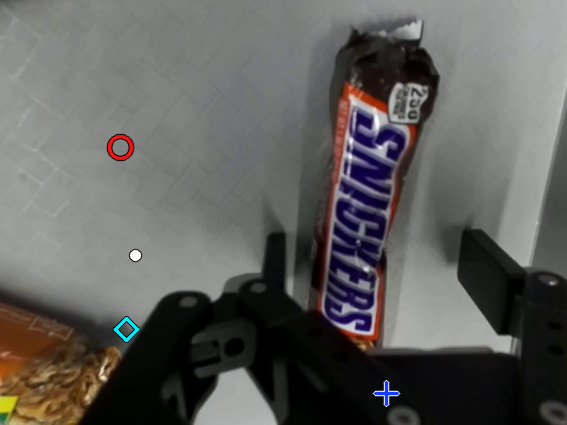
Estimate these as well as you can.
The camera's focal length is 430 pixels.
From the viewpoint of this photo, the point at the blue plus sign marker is 3.0 inches away.
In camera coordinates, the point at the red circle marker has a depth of 5.8 inches.
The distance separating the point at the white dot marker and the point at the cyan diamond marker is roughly 1.4 inches.
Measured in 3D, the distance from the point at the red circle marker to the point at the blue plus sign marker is 4.6 inches.
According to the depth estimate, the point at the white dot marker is 6.5 inches from the camera.
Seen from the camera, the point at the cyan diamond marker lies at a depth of 7.0 inches.
